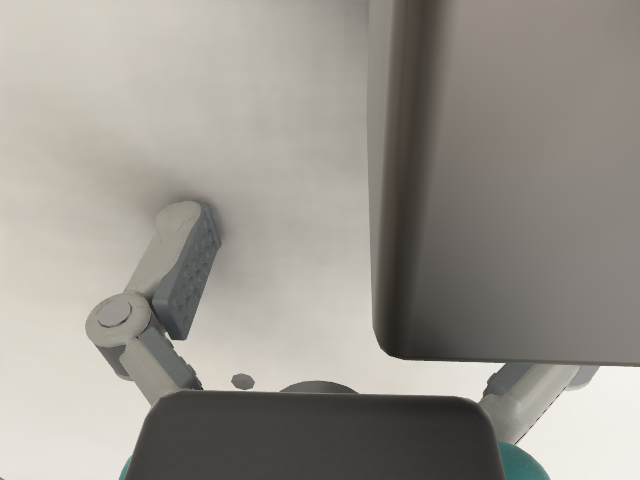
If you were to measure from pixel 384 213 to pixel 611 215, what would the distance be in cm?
1.4

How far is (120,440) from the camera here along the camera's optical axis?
23.7 centimetres

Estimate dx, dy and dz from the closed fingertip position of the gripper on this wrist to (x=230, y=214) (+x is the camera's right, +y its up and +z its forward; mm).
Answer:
(-31, 1, 1)

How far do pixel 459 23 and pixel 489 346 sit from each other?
0.03 metres

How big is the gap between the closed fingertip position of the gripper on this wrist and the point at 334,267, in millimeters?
19

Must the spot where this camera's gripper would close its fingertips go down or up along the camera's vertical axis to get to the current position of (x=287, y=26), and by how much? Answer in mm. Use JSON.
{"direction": "up", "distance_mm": 36}

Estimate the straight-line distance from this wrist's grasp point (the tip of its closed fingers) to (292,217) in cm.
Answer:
1.4

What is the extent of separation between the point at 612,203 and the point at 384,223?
1.4cm

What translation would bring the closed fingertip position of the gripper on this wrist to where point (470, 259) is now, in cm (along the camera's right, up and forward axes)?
(0.4, -0.7, -8.8)

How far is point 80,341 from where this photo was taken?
0.560ft

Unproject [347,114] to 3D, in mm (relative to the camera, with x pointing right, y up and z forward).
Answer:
(6, 28, 98)

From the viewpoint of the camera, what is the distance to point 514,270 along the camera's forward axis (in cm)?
3.2

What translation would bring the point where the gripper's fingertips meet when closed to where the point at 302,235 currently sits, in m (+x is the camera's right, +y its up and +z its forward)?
(-0.011, -0.004, 0.005)

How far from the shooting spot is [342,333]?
6.15 inches

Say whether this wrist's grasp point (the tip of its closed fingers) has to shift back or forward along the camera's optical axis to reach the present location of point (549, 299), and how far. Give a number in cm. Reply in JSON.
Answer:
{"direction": "back", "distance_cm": 8.6}

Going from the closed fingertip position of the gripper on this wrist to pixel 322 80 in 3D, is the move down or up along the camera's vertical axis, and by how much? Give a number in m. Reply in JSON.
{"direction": "up", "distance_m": 0.028}

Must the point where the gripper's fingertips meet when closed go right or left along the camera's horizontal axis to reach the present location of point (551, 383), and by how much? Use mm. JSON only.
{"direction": "right", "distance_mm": 34}

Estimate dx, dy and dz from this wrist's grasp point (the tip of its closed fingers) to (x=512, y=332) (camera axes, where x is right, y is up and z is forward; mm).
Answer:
(10, -13, -83)

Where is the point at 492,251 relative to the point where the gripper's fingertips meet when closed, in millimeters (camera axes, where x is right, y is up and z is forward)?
(6, -6, -89)

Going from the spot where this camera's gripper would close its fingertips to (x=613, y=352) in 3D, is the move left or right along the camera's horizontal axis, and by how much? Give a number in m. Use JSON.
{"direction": "right", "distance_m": 0.019}
